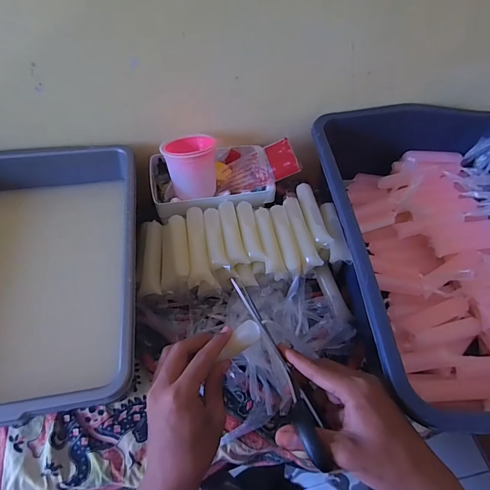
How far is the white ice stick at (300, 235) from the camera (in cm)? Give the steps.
Opposite edges: (290, 196), (312, 268)
Actual size ≈ 11.4 cm
Apparent size = √((312 - 290)² + (268 - 196)²) = 75 px
Focal length ≈ 350 px
Distance = focal length · actual size / apparent size = 350 · 11.4 / 75 = 53.2 cm
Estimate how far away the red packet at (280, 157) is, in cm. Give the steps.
Opposite edges: (273, 142), (289, 176)
Actual size ≈ 6.0 cm
Apparent size = √((289 - 273)² + (176 - 142)²) = 38 px
Distance = focal length · actual size / apparent size = 350 · 6.0 / 38 = 55.3 cm
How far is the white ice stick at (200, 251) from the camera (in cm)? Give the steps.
Opposite edges: (195, 207), (200, 285)
Actual size ≈ 11.3 cm
Apparent size = √((200 - 195)² + (285 - 207)²) = 78 px
Distance = focal length · actual size / apparent size = 350 · 11.3 / 78 = 50.7 cm
